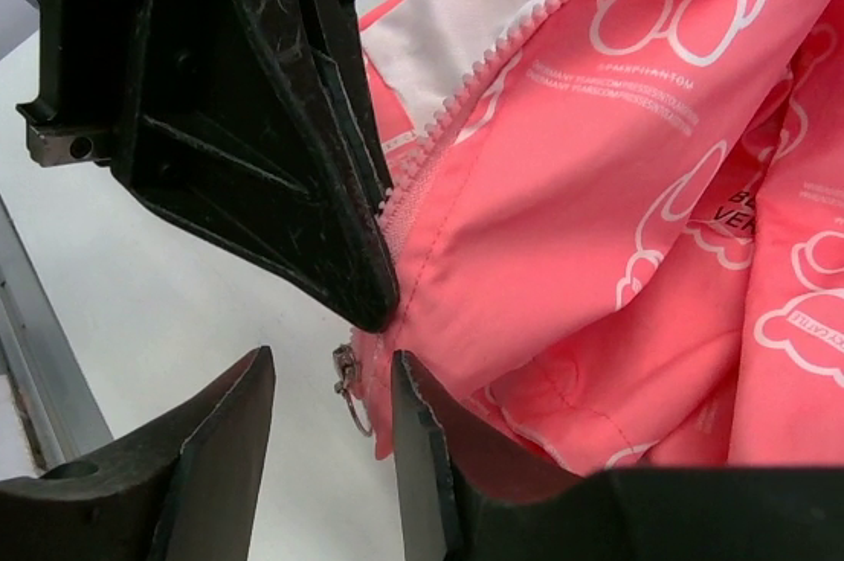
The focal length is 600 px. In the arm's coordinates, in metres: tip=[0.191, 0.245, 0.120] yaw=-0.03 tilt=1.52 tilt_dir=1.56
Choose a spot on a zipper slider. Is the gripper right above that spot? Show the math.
Zipper slider: at (347, 366)
Where the gripper would land: (368, 410)
Error right in the image: about -0.005 m
Error up in the image: about 0.014 m
Image right, in the arm's axes = (cos(yaw), sin(yaw)) = (cos(-0.03), sin(-0.03)) = (1.000, -0.030)
Image up, in the arm's axes = (-sin(yaw), cos(yaw)) = (0.030, 1.000)
Move = error right * image right + error up * image up = -0.005 * (1.000, -0.030) + 0.014 * (0.030, 1.000) = (-0.005, 0.014) m
Goal = tip + move = (0.191, 0.245) + (-0.005, 0.014) = (0.186, 0.259) m
Length of the move = sqrt((-0.005)^2 + 0.014^2) = 0.015 m
Lined up (within 0.02 m)? 0.015 < 0.02, so yes
